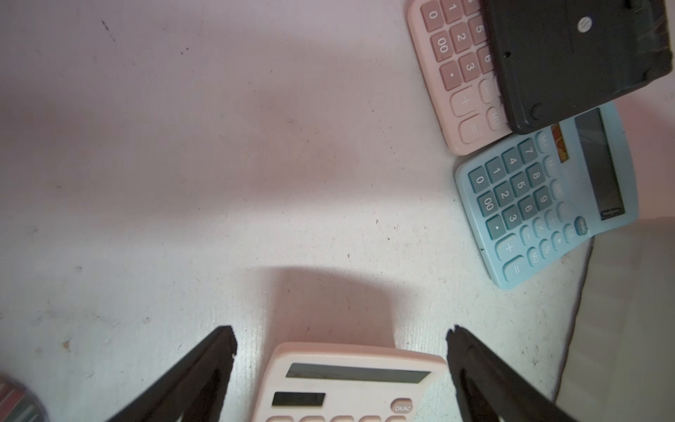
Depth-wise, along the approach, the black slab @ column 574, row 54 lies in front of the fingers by 141 mm.
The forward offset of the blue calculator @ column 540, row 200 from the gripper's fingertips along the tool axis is 125 mm.
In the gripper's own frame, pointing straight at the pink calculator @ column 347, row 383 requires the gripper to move down.
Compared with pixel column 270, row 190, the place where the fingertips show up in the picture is lower.
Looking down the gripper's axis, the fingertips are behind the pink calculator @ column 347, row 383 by 31 mm.
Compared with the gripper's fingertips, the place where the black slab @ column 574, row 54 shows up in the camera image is higher.
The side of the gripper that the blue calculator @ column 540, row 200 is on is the right.
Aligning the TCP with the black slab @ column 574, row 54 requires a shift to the right.
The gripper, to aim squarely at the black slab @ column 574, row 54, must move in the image up.
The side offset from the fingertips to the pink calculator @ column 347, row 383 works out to 6 mm to the right.
